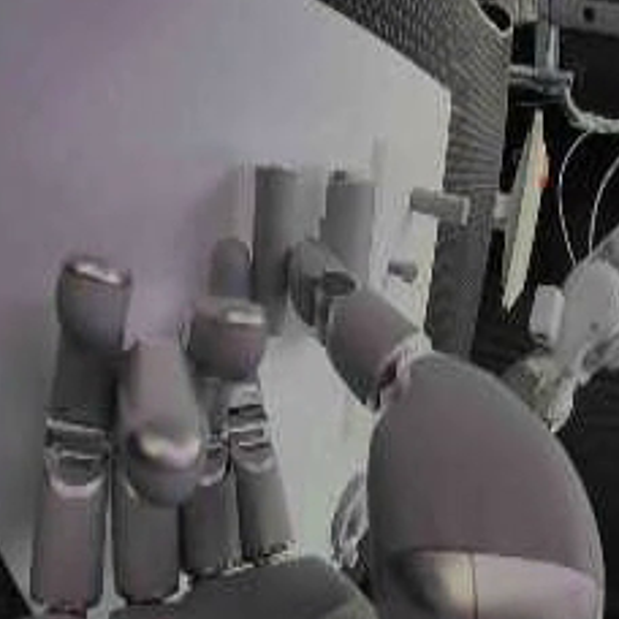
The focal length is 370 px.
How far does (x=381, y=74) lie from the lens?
0.211m

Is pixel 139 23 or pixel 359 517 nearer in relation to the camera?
pixel 139 23

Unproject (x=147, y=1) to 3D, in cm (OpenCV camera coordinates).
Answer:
(-5.0, -7.9, 9.4)

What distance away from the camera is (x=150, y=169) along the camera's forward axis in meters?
0.109

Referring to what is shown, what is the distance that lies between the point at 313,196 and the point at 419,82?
151 millimetres

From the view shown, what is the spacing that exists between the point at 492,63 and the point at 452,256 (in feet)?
0.844

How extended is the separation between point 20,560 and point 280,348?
13.8 centimetres

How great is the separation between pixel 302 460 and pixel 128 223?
6.52 inches

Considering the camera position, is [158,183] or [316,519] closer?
[158,183]

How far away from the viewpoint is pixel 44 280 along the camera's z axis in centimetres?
8.8

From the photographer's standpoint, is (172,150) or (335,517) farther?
(335,517)

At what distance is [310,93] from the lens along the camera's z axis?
0.163 m

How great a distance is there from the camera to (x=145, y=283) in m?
0.116

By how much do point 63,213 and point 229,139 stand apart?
0.214 feet

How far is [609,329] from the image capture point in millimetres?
326

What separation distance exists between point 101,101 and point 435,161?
0.946ft

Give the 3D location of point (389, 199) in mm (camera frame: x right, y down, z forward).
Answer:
(54, -59, 237)

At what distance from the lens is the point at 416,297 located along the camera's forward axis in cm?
33.4

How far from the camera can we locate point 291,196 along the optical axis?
0.444 feet

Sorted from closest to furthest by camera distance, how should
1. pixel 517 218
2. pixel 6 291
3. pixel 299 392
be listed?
pixel 6 291
pixel 299 392
pixel 517 218

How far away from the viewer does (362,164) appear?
0.690ft

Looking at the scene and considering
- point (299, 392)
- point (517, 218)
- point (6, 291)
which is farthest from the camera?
point (517, 218)

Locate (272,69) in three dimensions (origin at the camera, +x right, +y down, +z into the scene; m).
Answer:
(-0.015, -0.081, 0.142)
